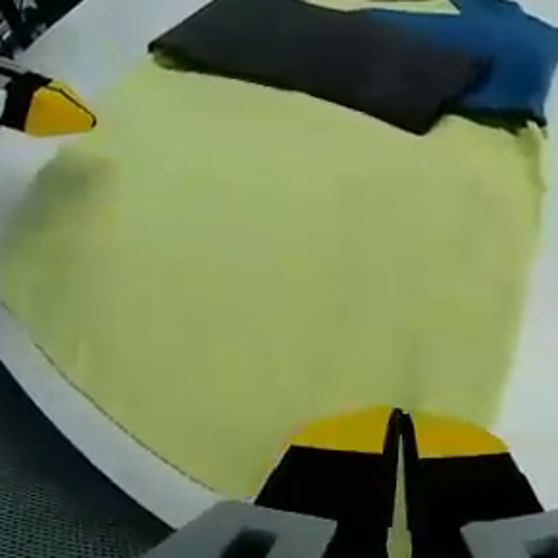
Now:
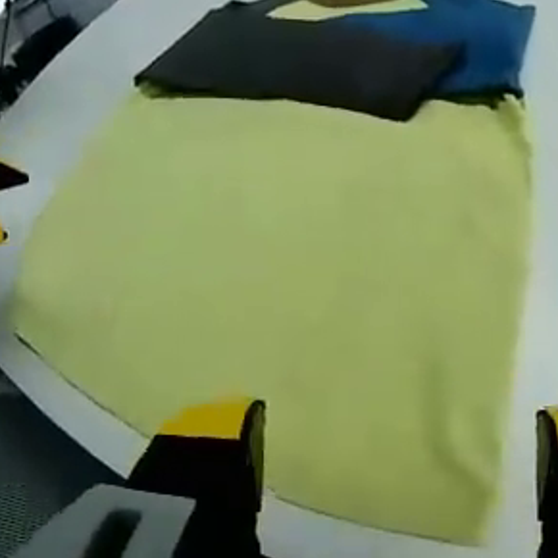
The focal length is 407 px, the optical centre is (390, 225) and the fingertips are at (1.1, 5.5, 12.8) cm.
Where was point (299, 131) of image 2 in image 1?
[312, 127]
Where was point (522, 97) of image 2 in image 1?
[544, 126]
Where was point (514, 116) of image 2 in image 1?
[534, 143]
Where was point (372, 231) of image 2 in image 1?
[372, 247]
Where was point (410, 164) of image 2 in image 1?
[421, 179]
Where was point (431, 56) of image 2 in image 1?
[457, 68]
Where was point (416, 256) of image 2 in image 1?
[414, 279]
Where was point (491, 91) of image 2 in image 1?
[514, 115]
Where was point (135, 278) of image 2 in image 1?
[126, 255]
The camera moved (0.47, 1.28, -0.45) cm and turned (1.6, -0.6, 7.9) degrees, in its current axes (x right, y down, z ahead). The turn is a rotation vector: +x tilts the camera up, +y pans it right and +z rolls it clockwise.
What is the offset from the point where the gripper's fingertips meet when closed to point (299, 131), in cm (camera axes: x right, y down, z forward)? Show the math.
In image 1: (312, 127)
Lens distortion: small
With the camera's turn undone = (312, 127) rotated by (-1.6, 0.6, -7.9) degrees = (305, 150)
Parallax in y = 150 - 131 = 19 px
Pixels from centre = 150 - 225 = -75 px
Depth = (focal length * move down - pixels from centre * move ahead) / parallax = (407 * 1.28 - (-75) * (-0.45)) / 19 = (520.96 - 33.75) / 19 = 487.21 / 19 = 25.6 cm
Right of the camera ≈ -6.0 cm
Down from the camera ≈ -6.1 cm
From the fingertips = (right, down, depth) - fingertips = (-6.0, -6.1, 25.6) - (1.1, 5.5, 12.8) = (-7.1, -11.6, 12.8) cm
Would closing now pinch that exact spot? no
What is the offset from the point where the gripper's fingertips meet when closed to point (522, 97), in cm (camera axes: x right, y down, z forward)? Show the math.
In image 1: (544, 126)
Lens distortion: too large to triangulate
Depth ≈ 23.4 cm
Right of the camera ≈ 8.1 cm
Down from the camera ≈ -7.9 cm
From the fingertips = (right, down, depth) - fingertips = (8.1, -7.9, 23.4) - (1.1, 5.5, 12.8) = (7.0, -13.4, 10.6) cm
Would closing now pinch that exact spot? no
